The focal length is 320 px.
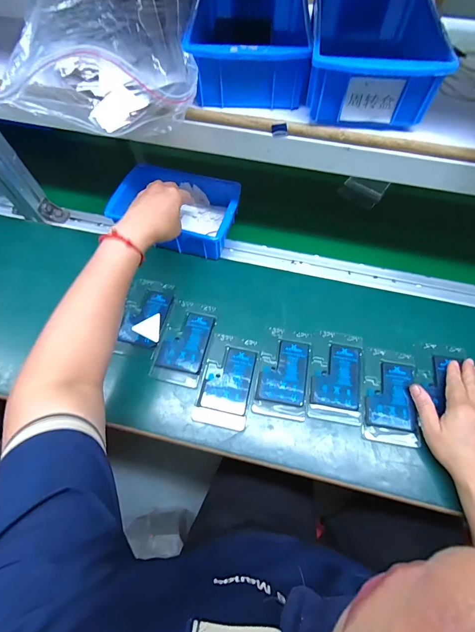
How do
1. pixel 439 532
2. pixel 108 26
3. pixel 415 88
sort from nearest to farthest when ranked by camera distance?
pixel 415 88 < pixel 108 26 < pixel 439 532

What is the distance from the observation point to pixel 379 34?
1.335 ft

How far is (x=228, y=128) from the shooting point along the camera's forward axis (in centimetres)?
37.4

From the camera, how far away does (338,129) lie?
1.140ft

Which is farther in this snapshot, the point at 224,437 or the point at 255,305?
the point at 255,305

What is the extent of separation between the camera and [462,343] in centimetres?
48.9

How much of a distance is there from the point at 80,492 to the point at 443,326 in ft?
1.716

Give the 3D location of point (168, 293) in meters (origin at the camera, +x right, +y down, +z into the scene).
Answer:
(-0.111, -0.037, 0.514)

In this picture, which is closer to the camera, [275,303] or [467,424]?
[467,424]

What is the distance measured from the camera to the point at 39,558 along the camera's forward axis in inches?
7.03

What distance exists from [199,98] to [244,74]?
5.9 centimetres

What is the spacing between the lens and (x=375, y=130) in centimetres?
34.4

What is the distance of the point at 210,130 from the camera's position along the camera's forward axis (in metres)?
0.386

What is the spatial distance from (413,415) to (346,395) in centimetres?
9.0

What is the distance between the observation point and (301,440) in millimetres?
425

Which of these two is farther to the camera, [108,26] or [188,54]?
[108,26]

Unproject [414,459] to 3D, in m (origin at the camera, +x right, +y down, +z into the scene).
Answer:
(0.226, 0.183, 0.408)

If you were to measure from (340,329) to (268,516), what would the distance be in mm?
326

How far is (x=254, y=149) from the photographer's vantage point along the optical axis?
1.292ft

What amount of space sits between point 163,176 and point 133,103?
0.655 ft

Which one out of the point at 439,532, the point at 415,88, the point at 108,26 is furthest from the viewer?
the point at 439,532

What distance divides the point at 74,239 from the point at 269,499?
0.583 meters

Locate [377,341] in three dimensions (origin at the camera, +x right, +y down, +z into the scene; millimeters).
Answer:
(208, 38, 472)
